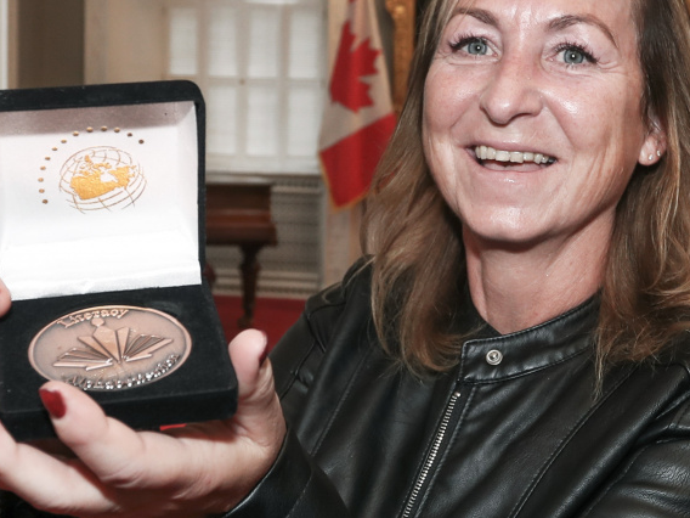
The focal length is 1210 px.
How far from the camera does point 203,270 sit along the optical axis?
41.9 inches

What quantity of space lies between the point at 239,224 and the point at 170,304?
25.6ft

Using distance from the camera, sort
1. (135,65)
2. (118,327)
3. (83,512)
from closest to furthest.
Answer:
(83,512) → (118,327) → (135,65)

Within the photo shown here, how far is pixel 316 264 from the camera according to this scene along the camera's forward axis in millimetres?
10643

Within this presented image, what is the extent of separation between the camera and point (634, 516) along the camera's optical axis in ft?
3.48

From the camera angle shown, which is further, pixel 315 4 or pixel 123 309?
pixel 315 4

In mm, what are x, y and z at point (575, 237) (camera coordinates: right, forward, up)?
(276, 1437, 25)

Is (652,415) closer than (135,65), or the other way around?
(652,415)

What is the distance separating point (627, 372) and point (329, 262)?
9144 millimetres

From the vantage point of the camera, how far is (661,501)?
107 centimetres

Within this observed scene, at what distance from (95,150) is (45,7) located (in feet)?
30.4

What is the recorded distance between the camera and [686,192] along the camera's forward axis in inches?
57.6

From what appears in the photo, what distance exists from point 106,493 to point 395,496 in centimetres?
58

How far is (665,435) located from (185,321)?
47cm

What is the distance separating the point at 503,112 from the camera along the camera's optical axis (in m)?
1.32

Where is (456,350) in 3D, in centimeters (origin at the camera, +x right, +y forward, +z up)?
(13, 144, -11)

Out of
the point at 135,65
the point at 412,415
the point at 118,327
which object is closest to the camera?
the point at 118,327

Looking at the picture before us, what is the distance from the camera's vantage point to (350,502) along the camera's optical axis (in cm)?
134

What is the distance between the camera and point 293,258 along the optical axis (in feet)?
35.0

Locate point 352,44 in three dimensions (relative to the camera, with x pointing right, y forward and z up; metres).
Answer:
(0.06, 9.34, 1.66)

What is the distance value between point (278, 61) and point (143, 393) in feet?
31.9

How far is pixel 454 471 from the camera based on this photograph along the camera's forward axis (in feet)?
4.23
